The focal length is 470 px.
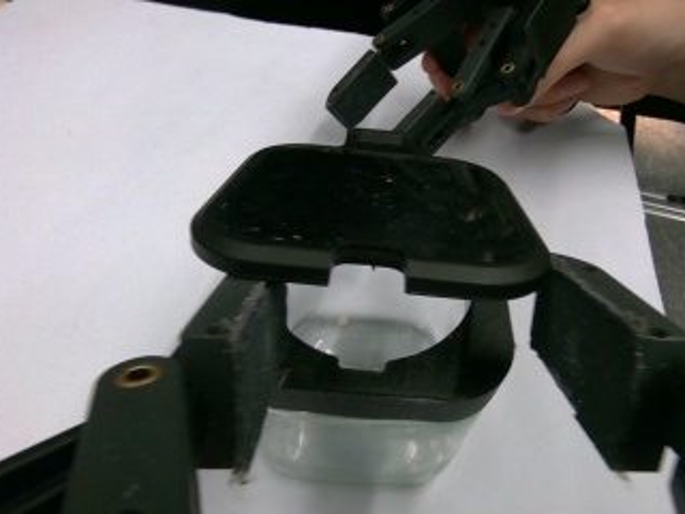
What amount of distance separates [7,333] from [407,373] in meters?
0.187

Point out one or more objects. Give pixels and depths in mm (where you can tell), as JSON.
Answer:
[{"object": "jar", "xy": [367, 435]}, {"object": "raised lid", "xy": [367, 219], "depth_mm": 90}]

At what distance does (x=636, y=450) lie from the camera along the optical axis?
7.1 centimetres

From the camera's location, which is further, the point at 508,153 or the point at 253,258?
the point at 508,153

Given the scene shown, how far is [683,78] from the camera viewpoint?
256 mm

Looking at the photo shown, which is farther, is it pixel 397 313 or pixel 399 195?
pixel 397 313

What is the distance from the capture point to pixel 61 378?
0.643ft

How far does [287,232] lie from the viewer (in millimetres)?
85

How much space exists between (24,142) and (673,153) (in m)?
1.549

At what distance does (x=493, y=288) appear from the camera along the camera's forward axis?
0.079 meters

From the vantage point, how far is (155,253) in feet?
0.780

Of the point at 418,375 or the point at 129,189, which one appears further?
the point at 129,189

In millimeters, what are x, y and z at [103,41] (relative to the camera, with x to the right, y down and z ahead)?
(-184, -166, 369)

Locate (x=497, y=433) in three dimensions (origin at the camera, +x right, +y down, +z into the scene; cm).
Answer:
(6.2, 7.0, 18.0)

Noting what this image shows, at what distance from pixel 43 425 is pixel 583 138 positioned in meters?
0.331

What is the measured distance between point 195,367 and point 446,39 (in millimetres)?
234

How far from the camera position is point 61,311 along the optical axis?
21.6 centimetres

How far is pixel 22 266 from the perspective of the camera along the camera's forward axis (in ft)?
0.762
